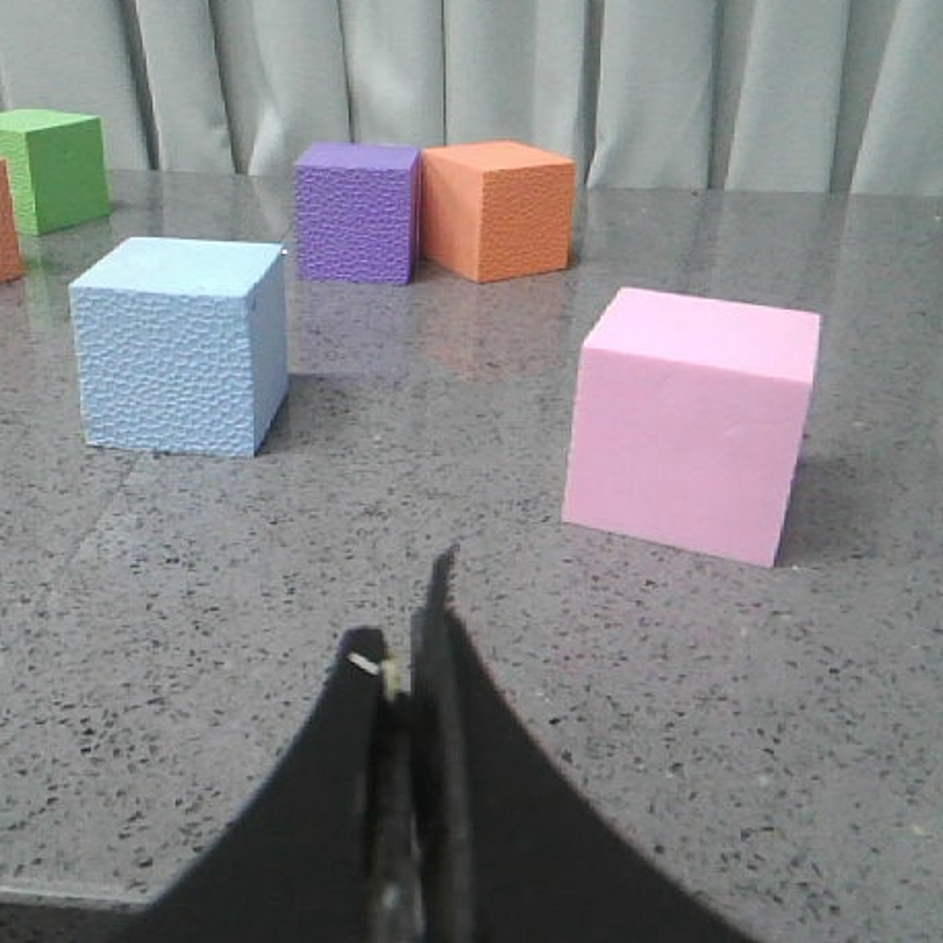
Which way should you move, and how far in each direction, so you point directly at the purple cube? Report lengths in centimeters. Left by 2.2 centimetres, then up by 0.1 centimetres
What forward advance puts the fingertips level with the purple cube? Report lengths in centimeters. 42.4 centimetres
